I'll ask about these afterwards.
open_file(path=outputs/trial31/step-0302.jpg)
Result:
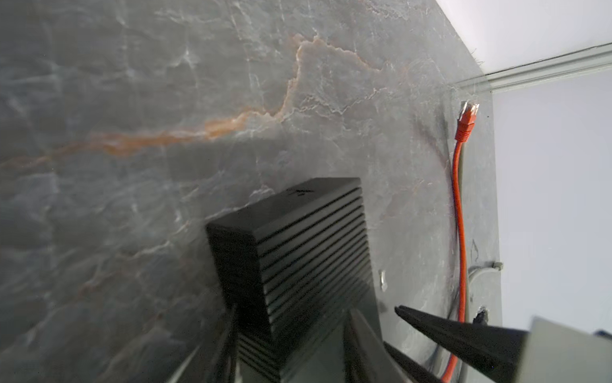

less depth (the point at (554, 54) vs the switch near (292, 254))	The switch near (292, 254).
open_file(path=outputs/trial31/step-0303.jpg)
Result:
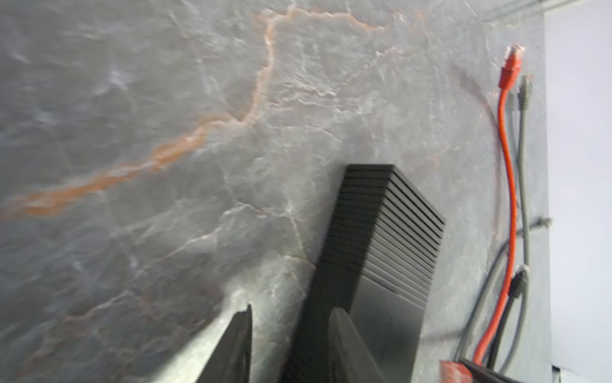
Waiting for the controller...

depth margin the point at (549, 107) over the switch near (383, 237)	40.5 centimetres.
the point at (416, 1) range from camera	19.4 centimetres.
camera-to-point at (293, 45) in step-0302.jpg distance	13.3 centimetres.
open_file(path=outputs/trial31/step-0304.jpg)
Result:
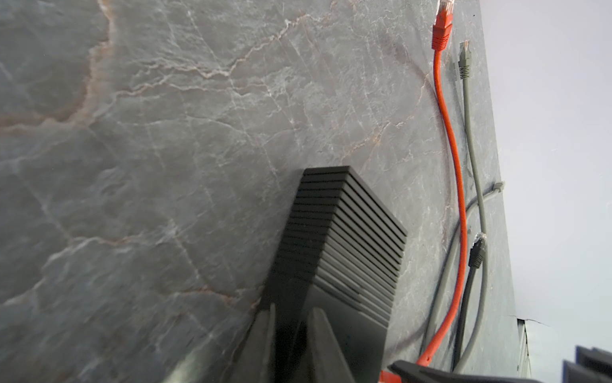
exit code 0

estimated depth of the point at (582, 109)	49.8 centimetres.
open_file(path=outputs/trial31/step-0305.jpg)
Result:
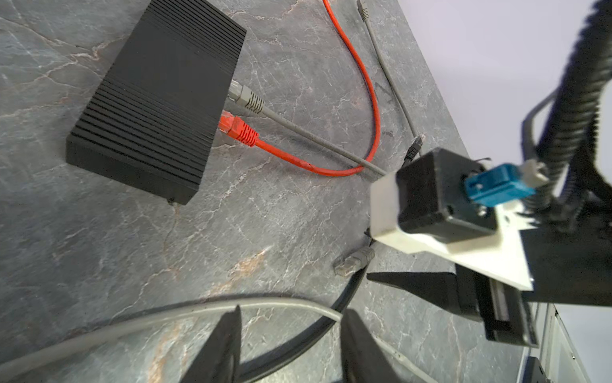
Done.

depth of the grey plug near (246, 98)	20.5 centimetres.
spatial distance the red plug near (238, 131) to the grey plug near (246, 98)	3.0 centimetres.
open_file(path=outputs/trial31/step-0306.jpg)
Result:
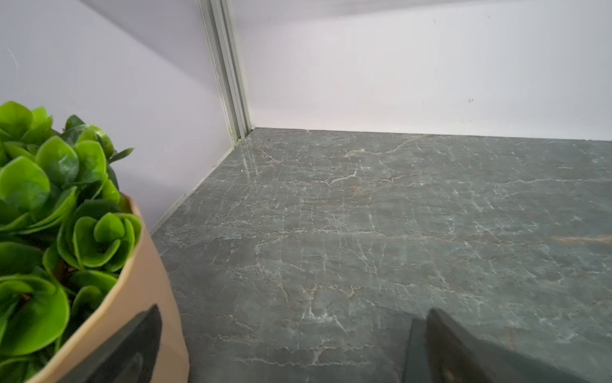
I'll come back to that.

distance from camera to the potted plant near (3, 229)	9.0 centimetres.
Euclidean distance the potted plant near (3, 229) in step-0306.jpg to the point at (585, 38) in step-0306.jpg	55.5 centimetres.
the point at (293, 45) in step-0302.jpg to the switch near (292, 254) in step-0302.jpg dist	9.8 centimetres.
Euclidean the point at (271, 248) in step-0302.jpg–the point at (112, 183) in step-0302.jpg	5.2 centimetres.
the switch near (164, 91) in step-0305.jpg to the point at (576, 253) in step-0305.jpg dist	24.1 centimetres.
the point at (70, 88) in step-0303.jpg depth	6.9 centimetres.
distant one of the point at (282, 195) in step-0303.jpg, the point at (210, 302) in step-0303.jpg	The point at (282, 195) in step-0303.jpg.
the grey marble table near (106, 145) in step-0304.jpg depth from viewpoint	7.6 centimetres.
